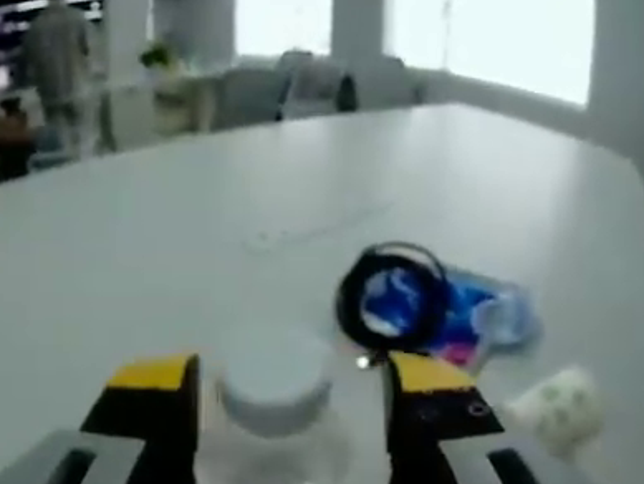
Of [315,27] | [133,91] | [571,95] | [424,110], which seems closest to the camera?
[424,110]

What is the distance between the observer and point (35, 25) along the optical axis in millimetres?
1373

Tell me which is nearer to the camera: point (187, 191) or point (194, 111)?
point (187, 191)

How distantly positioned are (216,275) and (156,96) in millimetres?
3022

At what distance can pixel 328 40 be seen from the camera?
297.6 cm

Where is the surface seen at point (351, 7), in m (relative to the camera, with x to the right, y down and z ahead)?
(0.322, -2.095, 2.667)

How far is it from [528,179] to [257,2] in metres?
3.98

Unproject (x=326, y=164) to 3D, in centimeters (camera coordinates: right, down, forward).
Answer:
(1.2, -16.6, 74.9)

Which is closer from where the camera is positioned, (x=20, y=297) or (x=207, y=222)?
(x=20, y=297)

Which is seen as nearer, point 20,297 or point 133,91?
point 20,297

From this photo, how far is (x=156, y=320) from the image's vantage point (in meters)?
0.32

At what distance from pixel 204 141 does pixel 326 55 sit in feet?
8.67

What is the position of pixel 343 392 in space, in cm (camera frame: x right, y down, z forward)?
(2.0, 12.5, 27.4)

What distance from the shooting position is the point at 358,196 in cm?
61.7

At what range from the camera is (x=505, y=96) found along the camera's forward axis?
2121 mm

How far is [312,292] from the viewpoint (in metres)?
0.38

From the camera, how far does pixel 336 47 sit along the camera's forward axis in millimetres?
2938

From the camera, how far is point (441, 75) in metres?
2.40

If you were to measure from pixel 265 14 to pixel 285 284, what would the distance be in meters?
4.10

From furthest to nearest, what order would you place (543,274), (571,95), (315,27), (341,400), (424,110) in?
1. (315,27)
2. (571,95)
3. (424,110)
4. (543,274)
5. (341,400)

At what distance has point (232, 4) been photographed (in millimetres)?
3704

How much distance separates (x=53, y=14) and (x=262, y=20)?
2.62m
